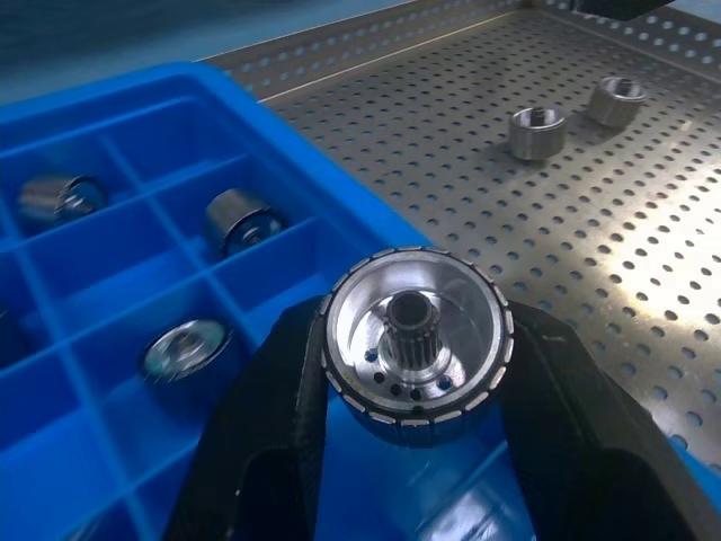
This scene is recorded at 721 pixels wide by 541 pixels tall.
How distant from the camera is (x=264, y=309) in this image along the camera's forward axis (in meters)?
0.191

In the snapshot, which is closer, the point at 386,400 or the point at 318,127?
the point at 386,400

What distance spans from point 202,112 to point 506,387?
0.216 metres

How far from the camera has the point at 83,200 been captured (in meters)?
0.205

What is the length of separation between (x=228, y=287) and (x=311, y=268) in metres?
0.040

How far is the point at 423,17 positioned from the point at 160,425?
0.393 meters

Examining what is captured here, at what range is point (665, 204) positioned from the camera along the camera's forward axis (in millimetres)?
273

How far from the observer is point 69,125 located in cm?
20.7

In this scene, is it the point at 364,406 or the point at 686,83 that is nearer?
the point at 364,406

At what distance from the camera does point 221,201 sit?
7.88 inches

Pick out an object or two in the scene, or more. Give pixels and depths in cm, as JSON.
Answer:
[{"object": "shiny metal roller", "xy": [416, 344], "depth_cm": 7.8}]

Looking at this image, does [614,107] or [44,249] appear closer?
[44,249]

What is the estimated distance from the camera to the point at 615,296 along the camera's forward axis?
8.77 inches

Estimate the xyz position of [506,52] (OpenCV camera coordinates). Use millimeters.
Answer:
(137, -209, 404)

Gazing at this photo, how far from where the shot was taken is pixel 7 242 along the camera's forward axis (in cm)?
18.5

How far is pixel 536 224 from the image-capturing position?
256 mm

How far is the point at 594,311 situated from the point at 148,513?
20.4 cm

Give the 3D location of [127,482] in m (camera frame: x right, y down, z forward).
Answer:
(-0.059, 0.053, 0.110)
